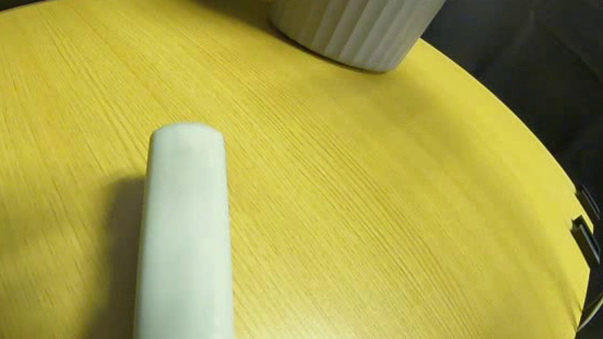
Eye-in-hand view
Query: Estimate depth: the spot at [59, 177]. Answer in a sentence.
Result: The distance between the camera and the spot at [59, 177] comes out to 154 millimeters.
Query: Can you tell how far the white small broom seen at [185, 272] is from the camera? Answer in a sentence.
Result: The scene depth at the white small broom seen at [185, 272] is 104 millimeters.
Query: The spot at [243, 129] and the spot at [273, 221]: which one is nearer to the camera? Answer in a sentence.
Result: Of the spot at [243, 129] and the spot at [273, 221], the shallower in depth is the spot at [273, 221].
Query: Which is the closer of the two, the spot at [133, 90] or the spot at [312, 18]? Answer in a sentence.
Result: Between the spot at [133, 90] and the spot at [312, 18], the one closer to the camera is the spot at [133, 90].
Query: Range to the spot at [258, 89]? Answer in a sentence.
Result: In camera coordinates, the spot at [258, 89] has a depth of 277 millimeters.
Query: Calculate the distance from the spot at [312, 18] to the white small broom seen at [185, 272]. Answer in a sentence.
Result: The real-world distance between the spot at [312, 18] and the white small broom seen at [185, 272] is approximately 331 millimeters.
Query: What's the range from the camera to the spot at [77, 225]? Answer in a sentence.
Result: The picture puts the spot at [77, 225] at a depth of 141 millimeters.
